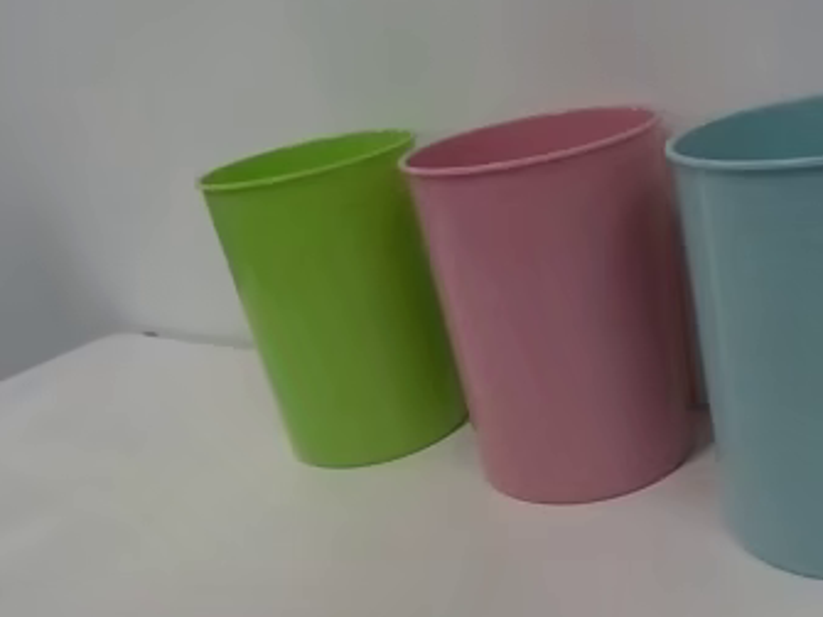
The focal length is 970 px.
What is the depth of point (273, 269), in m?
0.666
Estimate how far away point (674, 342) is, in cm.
62.1
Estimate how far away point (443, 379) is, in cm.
74.1
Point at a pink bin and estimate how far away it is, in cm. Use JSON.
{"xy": [558, 274], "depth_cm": 55.7}
